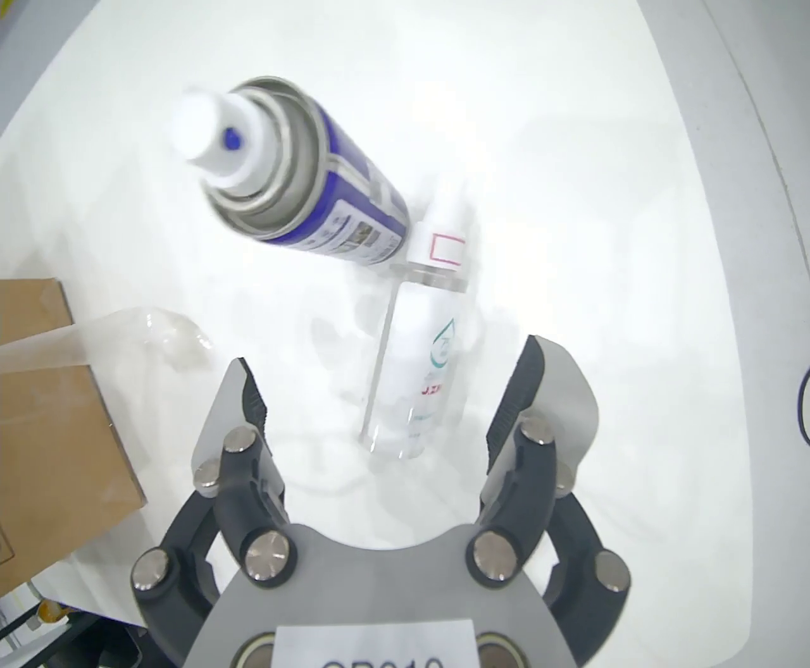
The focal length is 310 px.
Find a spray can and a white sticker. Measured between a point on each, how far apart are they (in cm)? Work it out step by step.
Spray can: pixel (353, 235), depth ≈ 11.6 cm
White sticker: pixel (380, 645), depth ≈ 4.6 cm
Gap in the image plane ≈ 8.7 cm
Depth gap = 11.6 - 4.6 = 7.0 cm
Distance = √(gap in the image plane² + depth gap²) = √(8.7² + 7.0²) = 11.2 cm
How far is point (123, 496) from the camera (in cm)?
27.7
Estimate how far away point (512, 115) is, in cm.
14.6
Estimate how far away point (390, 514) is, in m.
0.211
